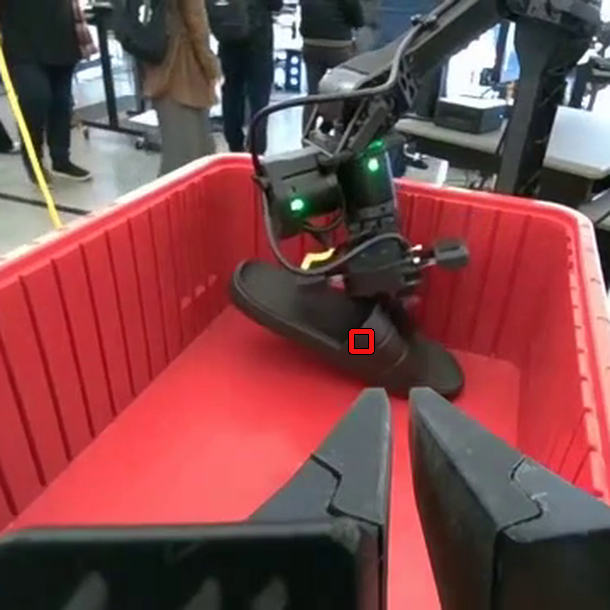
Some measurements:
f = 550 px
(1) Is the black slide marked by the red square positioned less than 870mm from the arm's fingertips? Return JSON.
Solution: {"result": true}
